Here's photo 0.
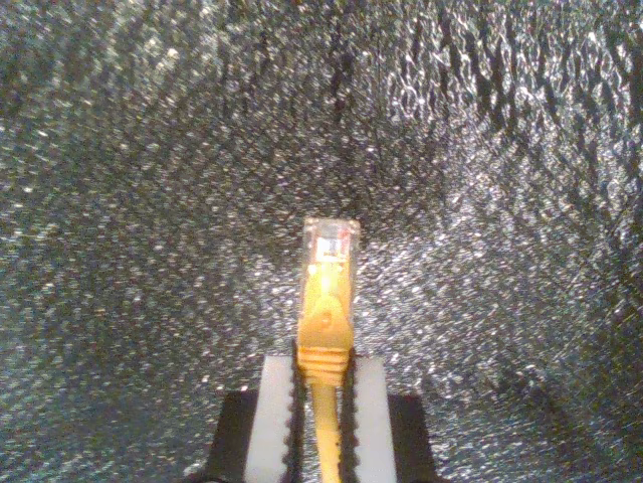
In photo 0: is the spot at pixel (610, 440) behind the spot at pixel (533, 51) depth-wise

Yes.

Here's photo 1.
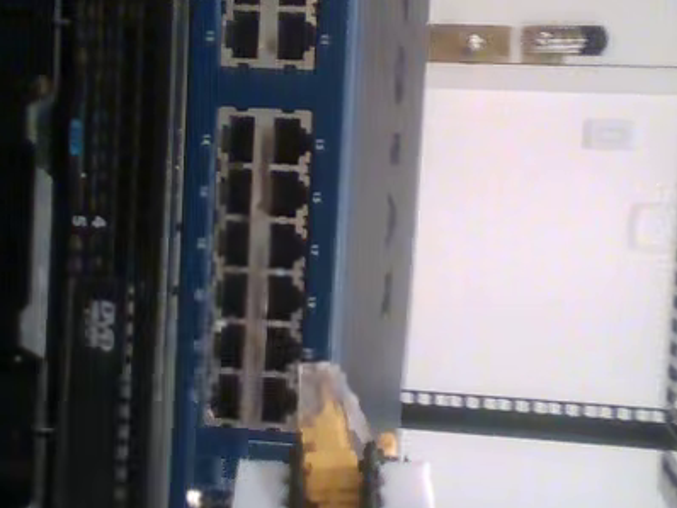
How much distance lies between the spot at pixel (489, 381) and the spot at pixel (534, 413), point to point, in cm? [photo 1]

5.9

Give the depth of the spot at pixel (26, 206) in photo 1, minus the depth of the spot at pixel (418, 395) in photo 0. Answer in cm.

-4.5

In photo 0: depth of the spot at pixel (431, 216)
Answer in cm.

30.2

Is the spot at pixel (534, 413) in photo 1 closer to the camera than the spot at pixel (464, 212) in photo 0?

No.

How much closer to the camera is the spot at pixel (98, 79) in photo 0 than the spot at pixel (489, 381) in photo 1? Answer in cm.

76.2

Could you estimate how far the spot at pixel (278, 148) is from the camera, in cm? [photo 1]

27.9

